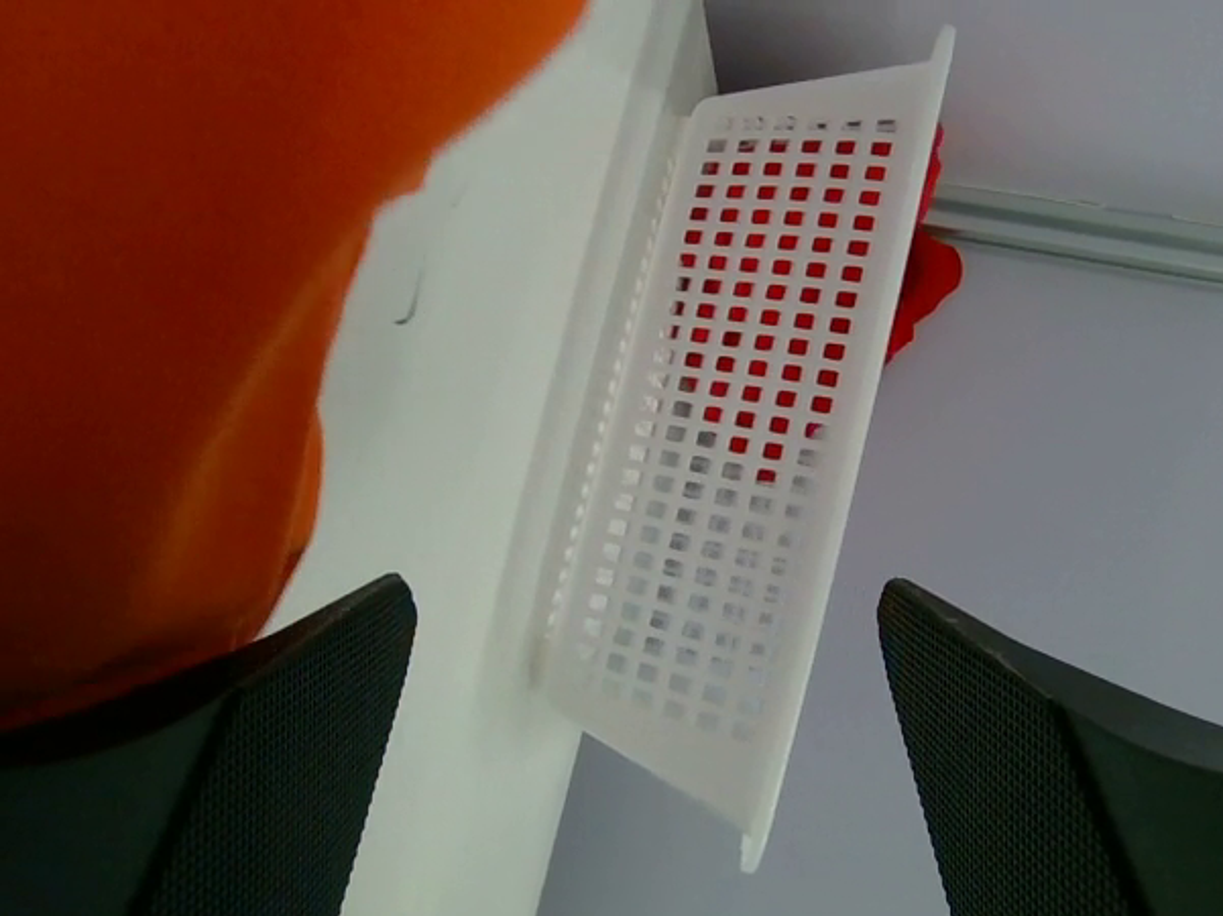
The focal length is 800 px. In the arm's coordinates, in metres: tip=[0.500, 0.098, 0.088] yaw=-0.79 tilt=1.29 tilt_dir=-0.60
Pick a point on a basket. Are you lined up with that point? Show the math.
Basket: pixel (735, 408)
Going straight down, the gripper lands at: (320, 512)
Gap right in the picture ≈ 0.154 m
Gap up in the picture ≈ -0.063 m (measured in the arm's xy plane; from this camera angle, the point appears above the landing spot)
Picture right, in the arm's axes = (cos(yaw), sin(yaw)) = (cos(-0.79), sin(-0.79)) = (0.704, -0.710)
Picture up, in the arm's axes = (-sin(yaw), cos(yaw)) = (0.710, 0.704)
Move = gap right * picture right + gap up * picture up = 0.154 * (0.704, -0.710) + (-0.063) * (0.710, 0.704) = (0.064, -0.154) m
New position = tip + move = (0.500, 0.098) + (0.064, -0.154) = (0.564, -0.056) m
Distance to move = sqrt(0.064^2 + (-0.154)^2) = 0.167 m
Lined up (within 0.02 m)? 0.167 >= 0.02, so no
